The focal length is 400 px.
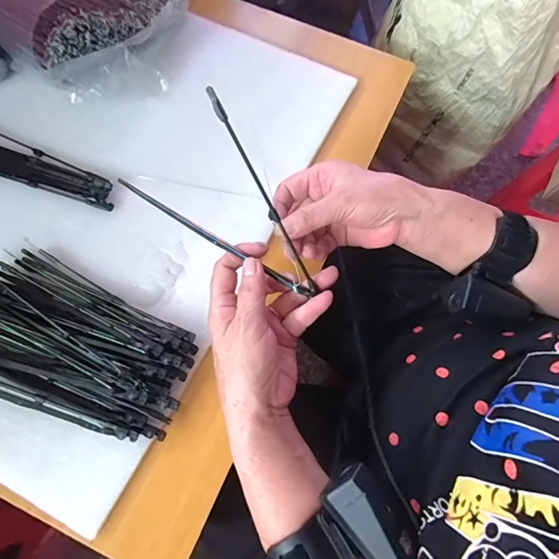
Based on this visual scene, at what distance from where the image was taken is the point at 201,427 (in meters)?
0.35

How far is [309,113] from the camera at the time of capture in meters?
0.49

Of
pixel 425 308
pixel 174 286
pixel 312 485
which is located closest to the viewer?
pixel 312 485

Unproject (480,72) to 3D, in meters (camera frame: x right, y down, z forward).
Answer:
(0.279, -0.287, 0.547)

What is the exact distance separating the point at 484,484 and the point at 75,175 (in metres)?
0.45

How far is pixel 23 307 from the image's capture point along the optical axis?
1.183 ft

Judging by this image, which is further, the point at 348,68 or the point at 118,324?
the point at 348,68

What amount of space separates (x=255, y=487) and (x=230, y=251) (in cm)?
18.3

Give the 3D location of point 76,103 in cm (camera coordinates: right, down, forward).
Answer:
(-23.0, -19.9, 44.8)

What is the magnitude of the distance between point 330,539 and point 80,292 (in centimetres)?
29.8

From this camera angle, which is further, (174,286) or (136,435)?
(174,286)

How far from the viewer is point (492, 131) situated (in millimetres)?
608

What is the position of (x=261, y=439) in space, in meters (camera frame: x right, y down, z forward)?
(-0.014, 0.117, 0.290)

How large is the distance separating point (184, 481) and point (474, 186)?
3.510ft

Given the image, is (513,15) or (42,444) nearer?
(42,444)

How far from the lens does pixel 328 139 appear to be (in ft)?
1.66

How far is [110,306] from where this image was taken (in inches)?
14.52

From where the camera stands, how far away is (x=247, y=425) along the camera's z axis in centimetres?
29.0

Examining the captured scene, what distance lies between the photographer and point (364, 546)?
0.26m

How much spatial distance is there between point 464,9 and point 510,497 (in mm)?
577

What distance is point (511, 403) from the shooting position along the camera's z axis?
245 mm

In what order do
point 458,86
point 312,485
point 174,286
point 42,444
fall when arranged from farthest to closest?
point 458,86 > point 174,286 > point 42,444 > point 312,485

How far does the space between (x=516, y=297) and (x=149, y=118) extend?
1.416 ft
